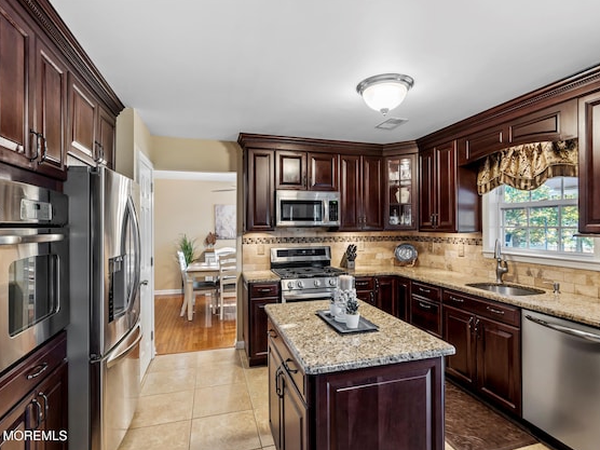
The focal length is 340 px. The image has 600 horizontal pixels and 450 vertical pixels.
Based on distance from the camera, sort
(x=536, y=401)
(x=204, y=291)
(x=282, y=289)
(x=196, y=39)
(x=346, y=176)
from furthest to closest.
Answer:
(x=204, y=291) > (x=346, y=176) > (x=282, y=289) > (x=536, y=401) > (x=196, y=39)

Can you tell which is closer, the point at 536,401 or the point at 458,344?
the point at 536,401

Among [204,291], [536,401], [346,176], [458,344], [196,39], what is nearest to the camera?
[196,39]

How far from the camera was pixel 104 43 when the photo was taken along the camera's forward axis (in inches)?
75.6

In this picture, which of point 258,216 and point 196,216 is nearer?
point 258,216

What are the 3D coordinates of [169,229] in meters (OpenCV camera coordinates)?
(-2.72, 0.09, 7.11)

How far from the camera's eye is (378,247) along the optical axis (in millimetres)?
4490

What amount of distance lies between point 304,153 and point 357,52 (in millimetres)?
1994

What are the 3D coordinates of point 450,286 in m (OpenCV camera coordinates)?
(1.34, 0.54, 2.97)

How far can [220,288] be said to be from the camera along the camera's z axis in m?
5.06

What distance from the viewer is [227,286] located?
535cm

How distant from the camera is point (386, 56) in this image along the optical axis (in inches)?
79.2

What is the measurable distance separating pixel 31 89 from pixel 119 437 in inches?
81.4

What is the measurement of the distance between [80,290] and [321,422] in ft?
4.75

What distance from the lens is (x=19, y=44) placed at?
4.84 feet

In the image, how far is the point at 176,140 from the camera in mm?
3894

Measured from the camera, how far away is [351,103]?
279cm

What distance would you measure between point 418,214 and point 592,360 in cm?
236

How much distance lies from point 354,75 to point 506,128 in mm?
1506

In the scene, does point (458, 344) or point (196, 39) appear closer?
point (196, 39)

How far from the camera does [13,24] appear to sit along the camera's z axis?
142 cm

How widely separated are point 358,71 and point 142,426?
2924 mm

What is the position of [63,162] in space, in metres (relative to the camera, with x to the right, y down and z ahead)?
(-1.30, -0.34, 1.87)
